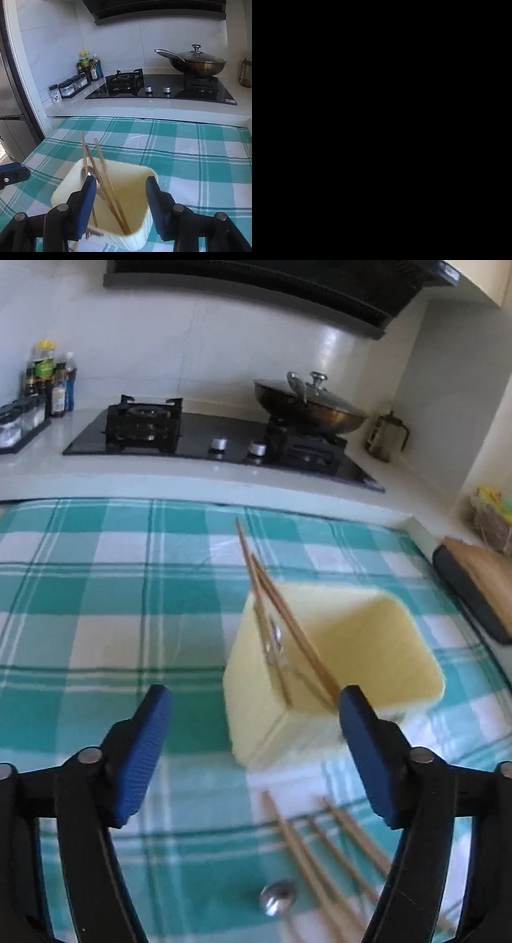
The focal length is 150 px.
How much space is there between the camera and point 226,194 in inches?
10.74

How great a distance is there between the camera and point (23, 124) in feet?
2.808

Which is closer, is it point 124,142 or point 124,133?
point 124,142

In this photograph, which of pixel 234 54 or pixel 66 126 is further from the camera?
pixel 234 54

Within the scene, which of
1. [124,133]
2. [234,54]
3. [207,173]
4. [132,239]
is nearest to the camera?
[132,239]

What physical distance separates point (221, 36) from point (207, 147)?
0.839 meters

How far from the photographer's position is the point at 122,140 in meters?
0.515

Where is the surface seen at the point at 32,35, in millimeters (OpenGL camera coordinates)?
(-516, 536, -608)

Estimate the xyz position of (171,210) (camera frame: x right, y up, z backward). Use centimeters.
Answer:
(2.9, -5.1, -7.8)

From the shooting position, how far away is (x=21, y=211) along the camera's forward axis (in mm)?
298

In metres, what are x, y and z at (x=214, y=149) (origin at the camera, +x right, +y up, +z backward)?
(0.279, -0.068, -0.407)

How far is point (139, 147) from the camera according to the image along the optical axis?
47.4 centimetres

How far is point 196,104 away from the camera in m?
0.549

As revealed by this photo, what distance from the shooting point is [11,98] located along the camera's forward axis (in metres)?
0.762

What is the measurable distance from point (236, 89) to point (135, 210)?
82.8cm

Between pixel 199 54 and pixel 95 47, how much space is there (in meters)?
0.793

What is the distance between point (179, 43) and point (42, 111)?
98.2cm

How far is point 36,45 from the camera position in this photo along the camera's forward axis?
0.647 meters

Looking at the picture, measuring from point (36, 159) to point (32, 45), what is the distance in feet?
2.061

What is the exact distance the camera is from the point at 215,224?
62 mm

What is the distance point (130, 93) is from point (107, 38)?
61.3 centimetres

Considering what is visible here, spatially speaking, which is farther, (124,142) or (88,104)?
(88,104)

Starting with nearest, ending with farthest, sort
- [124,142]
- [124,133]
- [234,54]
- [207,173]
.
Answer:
1. [207,173]
2. [124,142]
3. [124,133]
4. [234,54]
